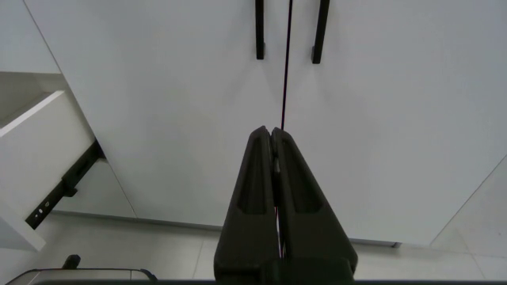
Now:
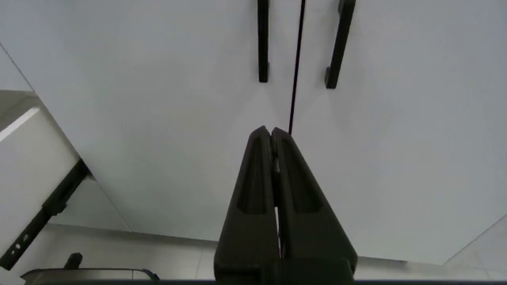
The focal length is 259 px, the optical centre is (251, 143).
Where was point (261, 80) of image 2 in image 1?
[258, 57]
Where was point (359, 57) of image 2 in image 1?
[339, 36]
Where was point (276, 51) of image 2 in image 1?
[270, 32]
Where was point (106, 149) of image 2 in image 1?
[119, 129]
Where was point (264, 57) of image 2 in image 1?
[260, 35]
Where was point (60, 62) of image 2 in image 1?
[86, 46]
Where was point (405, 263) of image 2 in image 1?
[397, 248]
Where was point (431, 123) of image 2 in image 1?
[405, 96]
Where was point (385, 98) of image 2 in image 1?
[363, 73]
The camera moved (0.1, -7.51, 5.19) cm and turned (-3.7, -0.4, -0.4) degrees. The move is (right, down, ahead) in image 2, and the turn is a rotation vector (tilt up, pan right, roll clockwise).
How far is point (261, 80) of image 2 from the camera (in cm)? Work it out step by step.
In image 1: (258, 57)
Lens distortion: small
Corrected for the turn = (258, 57) rotated by (3.7, 0.4, 0.4) degrees = (261, 38)
Disparity in y = 38 − 80 = -42 px
Pixels from centre = 38 − 143 = -105 px
Depth = (focal length × move down − pixels from centre × move ahead) / disparity = (259 × (-7.51) − (-105) × 5.19) / (-42) = (-1945.09 − (-544.95)) / (-42) = -1400.14 / (-42) = 33.3 cm
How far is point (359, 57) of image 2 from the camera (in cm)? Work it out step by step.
In image 1: (339, 36)
Lens distortion: small
Corrected for the turn = (339, 36) rotated by (3.7, 0.4, 0.4) degrees = (344, 16)
Disparity in y = 16 − 57 = -41 px
Pixels from centre = 16 − 143 = -127 px
Depth = (focal length × move down − pixels from centre × move ahead) / disparity = (259 × (-7.51) − (-127) × 5.19) / (-41) = (-1945.09 − (-659.13)) / (-41) = -1285.96 / (-41) = 31.4 cm
